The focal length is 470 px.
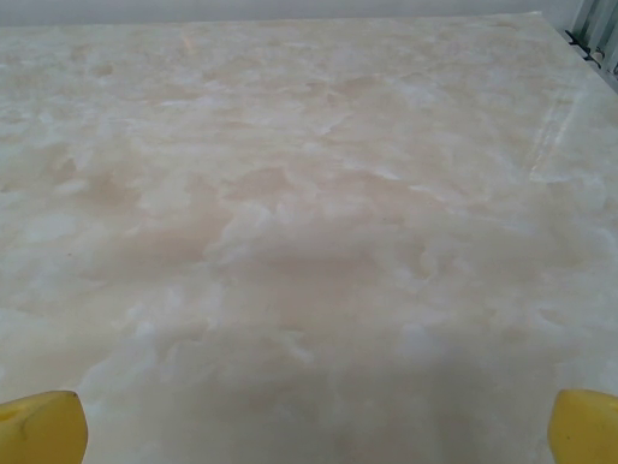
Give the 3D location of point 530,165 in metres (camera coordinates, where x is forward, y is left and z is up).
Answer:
(0.276, -0.131, 0.039)

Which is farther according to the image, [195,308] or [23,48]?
[23,48]

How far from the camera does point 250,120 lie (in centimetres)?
30.7

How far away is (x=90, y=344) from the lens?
0.641 ft

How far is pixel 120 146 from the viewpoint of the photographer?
289 millimetres

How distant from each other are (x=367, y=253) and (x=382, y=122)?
11.4cm

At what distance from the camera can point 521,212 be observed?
24.9 cm

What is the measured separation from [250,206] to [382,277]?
0.081 metres

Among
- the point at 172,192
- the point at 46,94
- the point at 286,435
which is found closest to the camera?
the point at 286,435

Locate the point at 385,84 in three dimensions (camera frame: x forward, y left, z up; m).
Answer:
(0.339, -0.055, 0.106)

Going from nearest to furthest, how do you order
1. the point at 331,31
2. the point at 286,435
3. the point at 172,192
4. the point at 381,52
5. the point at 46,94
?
the point at 286,435 < the point at 172,192 < the point at 46,94 < the point at 381,52 < the point at 331,31

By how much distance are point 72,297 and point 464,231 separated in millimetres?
189

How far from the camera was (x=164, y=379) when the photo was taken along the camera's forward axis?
18.5 cm

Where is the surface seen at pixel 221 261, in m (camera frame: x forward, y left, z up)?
(0.226, 0.041, -0.014)

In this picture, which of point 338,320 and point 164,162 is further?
point 164,162

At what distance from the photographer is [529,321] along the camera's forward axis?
0.202 metres

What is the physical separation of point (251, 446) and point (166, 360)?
0.165 ft

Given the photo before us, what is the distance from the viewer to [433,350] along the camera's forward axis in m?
0.193

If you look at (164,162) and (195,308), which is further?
(164,162)

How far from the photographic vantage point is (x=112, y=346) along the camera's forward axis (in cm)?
19.4

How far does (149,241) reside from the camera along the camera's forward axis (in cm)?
23.5

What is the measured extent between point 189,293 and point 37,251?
82 millimetres

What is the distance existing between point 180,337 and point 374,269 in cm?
9.1
